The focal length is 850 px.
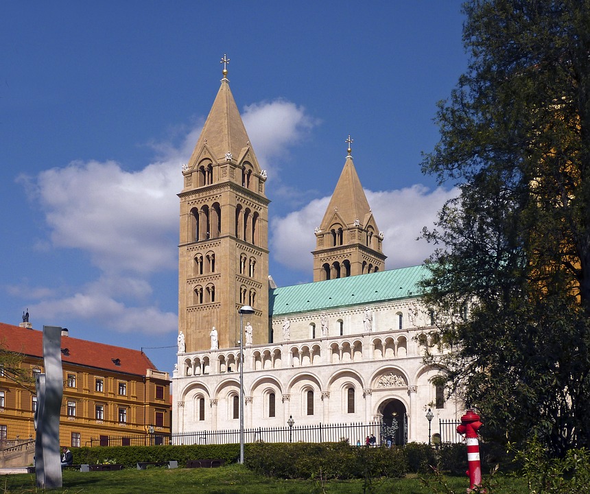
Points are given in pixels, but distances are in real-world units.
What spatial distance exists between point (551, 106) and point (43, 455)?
17157 millimetres

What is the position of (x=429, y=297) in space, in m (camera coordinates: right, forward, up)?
(4.40, 27.66, -1.65)

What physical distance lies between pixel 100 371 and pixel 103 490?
171ft

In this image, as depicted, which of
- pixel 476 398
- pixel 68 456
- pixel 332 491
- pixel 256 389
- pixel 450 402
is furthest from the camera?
pixel 256 389

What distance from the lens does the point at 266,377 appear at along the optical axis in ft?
239

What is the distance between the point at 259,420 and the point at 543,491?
206ft

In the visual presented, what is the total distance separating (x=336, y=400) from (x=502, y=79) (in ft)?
152

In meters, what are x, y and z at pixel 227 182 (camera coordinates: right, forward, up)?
(-6.27, 78.62, 5.95)

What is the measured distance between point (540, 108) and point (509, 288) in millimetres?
5350

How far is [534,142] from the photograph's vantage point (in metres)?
24.2

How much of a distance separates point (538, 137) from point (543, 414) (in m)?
7.70

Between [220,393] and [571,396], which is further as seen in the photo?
[220,393]

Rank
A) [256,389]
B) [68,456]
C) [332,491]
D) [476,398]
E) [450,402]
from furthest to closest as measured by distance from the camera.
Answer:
[256,389] → [450,402] → [68,456] → [476,398] → [332,491]

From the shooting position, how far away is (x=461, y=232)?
88.0 feet

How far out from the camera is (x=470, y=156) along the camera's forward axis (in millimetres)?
25984

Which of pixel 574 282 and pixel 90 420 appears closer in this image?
pixel 574 282

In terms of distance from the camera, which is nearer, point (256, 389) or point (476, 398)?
point (476, 398)

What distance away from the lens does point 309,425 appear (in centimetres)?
6881

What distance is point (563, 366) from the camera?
2255 cm

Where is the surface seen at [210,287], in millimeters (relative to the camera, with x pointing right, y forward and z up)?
(-7715, 77750, -3747)

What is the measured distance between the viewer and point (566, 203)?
23922 mm

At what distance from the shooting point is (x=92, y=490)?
20781mm

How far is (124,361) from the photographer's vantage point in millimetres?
75688
